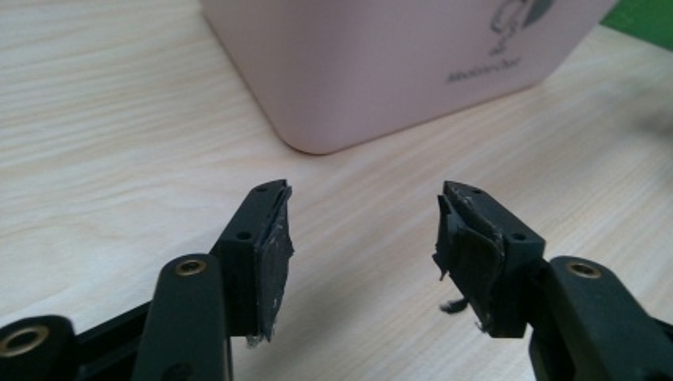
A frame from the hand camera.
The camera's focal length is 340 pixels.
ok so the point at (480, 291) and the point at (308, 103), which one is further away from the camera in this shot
point at (308, 103)
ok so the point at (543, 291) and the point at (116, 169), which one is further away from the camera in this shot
point at (116, 169)
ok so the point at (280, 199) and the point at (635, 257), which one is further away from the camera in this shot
point at (635, 257)
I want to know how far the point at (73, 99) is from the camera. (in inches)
6.3
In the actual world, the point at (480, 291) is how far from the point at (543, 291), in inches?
0.6
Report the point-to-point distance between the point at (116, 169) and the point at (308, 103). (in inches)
3.4
